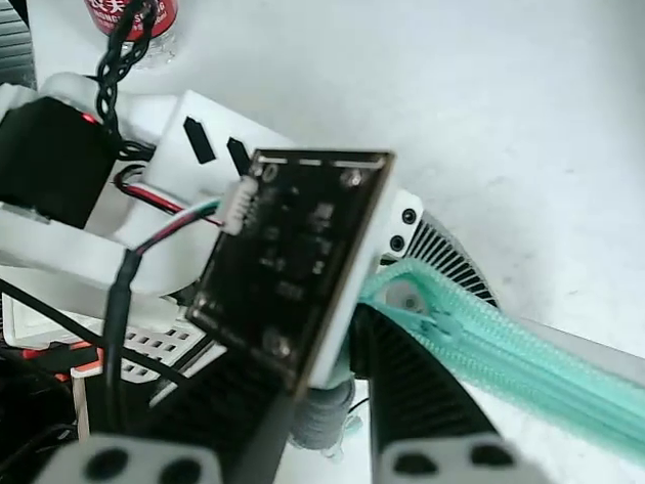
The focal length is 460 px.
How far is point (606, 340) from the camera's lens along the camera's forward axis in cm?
31.5

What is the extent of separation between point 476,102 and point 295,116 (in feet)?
0.433

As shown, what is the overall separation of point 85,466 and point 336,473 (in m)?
0.252

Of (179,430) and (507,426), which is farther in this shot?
(507,426)

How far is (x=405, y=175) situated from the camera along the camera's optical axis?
32.2 cm

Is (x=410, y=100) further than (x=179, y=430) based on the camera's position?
Yes

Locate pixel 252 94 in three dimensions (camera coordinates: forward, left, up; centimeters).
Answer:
(32.3, 4.9, 10.3)

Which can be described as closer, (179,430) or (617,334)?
(179,430)

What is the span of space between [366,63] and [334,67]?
0.023 m

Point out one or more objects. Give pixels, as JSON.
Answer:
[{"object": "zip slider", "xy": [440, 325]}]

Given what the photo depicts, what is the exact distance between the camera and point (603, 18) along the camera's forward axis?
0.351m

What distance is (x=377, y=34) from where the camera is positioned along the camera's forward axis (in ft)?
1.106

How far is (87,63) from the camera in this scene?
0.319 meters

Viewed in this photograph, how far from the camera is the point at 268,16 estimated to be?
33.3cm

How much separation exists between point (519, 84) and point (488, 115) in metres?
0.035

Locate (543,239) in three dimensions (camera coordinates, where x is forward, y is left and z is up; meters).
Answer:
(0.322, -0.155, 0.001)

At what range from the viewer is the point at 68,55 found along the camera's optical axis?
319 millimetres

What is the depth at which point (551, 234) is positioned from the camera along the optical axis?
1.060 feet
